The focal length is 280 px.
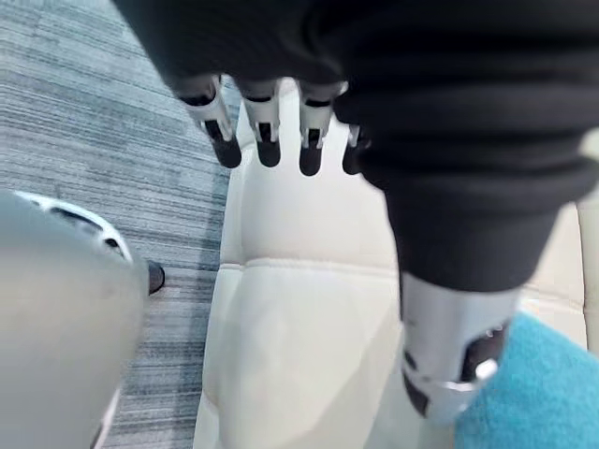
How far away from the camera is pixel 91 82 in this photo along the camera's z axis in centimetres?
52.5

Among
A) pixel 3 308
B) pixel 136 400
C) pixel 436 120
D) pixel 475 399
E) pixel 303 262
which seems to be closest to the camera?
pixel 436 120

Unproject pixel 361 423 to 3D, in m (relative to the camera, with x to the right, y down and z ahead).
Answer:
(0.043, 0.146, 0.219)

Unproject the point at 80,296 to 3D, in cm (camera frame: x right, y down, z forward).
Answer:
(-9.9, 2.8, 12.4)

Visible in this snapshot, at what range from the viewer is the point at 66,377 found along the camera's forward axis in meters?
0.116

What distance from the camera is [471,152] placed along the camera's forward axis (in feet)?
0.155

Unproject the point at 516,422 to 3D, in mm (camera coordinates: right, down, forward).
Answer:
(123, 110, 165)

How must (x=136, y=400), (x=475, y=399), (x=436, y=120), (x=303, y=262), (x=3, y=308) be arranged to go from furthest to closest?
(x=136, y=400) → (x=303, y=262) → (x=475, y=399) → (x=3, y=308) → (x=436, y=120)

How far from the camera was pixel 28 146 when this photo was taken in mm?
472

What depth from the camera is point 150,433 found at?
1.592ft

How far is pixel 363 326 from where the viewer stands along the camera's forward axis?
237 millimetres

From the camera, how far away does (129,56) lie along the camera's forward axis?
1.837 ft

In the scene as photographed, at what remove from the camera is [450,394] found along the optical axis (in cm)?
7.8

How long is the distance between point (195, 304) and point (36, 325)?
1.517ft

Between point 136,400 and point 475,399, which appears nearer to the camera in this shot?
point 475,399

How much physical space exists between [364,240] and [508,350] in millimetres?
127

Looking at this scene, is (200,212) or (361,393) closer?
(361,393)

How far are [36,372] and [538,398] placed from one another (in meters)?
0.247

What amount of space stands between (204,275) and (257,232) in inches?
13.27

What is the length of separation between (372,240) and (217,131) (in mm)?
167

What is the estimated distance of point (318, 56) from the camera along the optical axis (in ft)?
0.181

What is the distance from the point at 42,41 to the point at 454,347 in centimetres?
76.9

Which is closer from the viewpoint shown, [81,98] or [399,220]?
[399,220]
